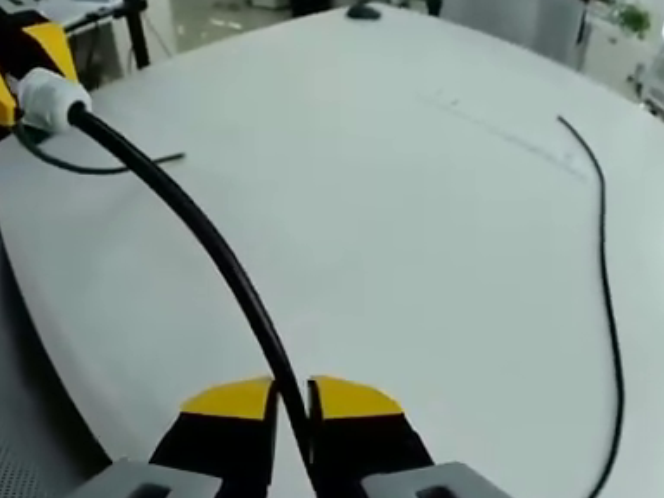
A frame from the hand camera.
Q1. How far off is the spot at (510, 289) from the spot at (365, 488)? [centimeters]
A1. ~28.4 centimeters.

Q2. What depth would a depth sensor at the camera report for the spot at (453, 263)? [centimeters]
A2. ~31.2 centimeters.

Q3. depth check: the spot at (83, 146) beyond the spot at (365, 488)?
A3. Yes.

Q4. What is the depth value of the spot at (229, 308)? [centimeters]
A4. ~26.7 centimeters.

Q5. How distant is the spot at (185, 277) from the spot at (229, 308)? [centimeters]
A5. ~4.8 centimeters.

